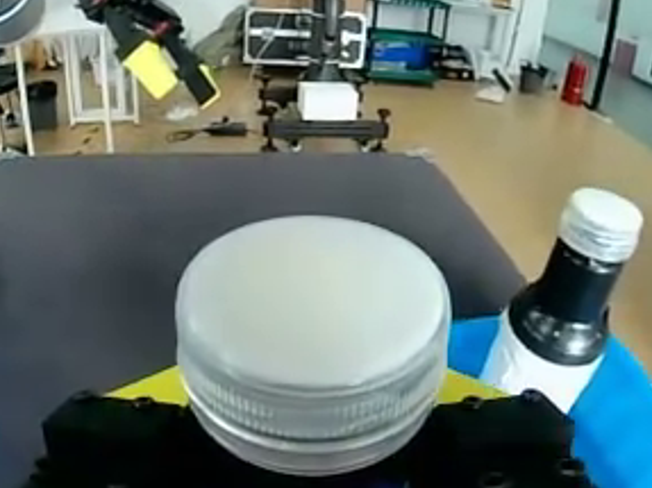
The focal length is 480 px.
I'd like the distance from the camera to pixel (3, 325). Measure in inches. 14.0in.
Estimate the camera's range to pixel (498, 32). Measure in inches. 167.1in.
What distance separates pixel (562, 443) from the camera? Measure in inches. 3.1in.
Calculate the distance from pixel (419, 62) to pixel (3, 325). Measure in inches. 160.2in.
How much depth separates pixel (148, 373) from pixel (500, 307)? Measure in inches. 3.8in.
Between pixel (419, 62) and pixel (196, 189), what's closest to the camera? Pixel (196, 189).
